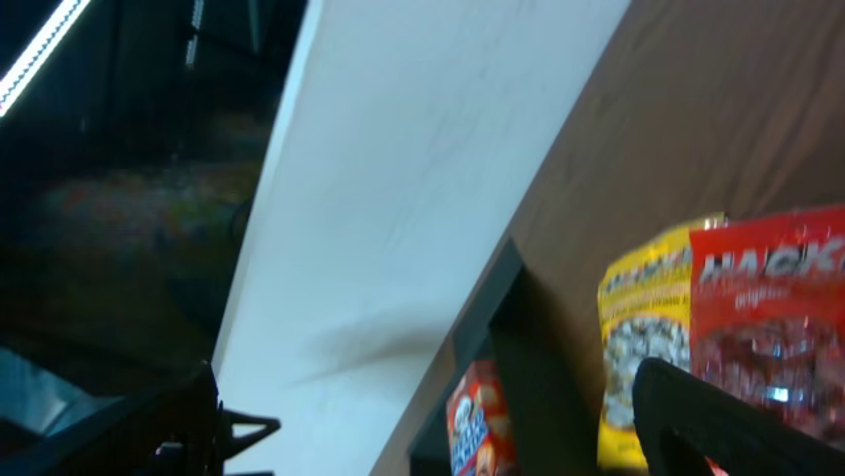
Q: With 6 cm more along my pointing direction, would I still be short of the Hello Panda box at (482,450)? Write 1 for yes and 0 for no.
A: 1
Q: My fingers vs the Hello Panda box: how far apart, left to right? [cm]
A: 5 cm right.
Q: In which direction and by how much should the end effector translate sideways to align with the yellow pack? [cm]
A: 16 cm right.
Q: Tell me how much farther the gripper must advance to line up with the yellow pack. [cm]
A: 19 cm.
Q: In the tool frame, what's the up-or-down component of the offset to the Hello Panda box from the tool axis? [cm]
A: 20 cm down.
